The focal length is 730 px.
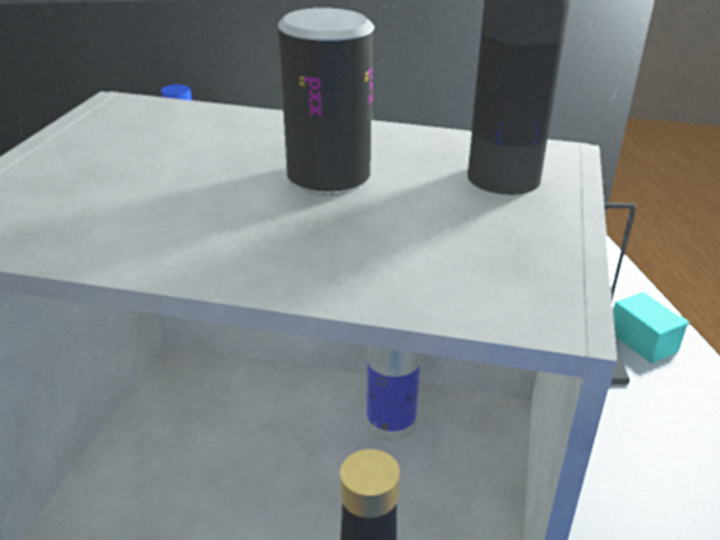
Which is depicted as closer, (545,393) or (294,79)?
(294,79)

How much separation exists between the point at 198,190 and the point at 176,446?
0.32 metres

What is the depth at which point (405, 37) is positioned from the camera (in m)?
0.96

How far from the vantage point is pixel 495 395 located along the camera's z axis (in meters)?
0.83

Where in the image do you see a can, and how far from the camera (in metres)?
(327, 98), 0.516 metres

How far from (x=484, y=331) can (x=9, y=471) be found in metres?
0.45

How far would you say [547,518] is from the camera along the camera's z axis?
494mm

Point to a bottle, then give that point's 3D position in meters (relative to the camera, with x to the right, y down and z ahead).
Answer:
(392, 392), at (0.033, 0.123, 0.729)

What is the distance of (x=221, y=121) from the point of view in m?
0.68

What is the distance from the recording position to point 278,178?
585 millimetres

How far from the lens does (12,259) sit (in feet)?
1.58

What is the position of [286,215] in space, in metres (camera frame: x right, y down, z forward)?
(-0.053, -0.040, 0.535)

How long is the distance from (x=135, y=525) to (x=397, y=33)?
2.148 feet

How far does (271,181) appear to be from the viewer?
57.9cm

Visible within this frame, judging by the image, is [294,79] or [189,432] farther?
[189,432]

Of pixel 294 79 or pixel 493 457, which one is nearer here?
pixel 294 79

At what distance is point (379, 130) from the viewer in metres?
0.67

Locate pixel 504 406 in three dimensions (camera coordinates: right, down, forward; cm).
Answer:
(16.3, 15.3, 81.1)

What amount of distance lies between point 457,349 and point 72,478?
1.586 feet

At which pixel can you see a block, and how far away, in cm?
[649,326], 88.2 cm
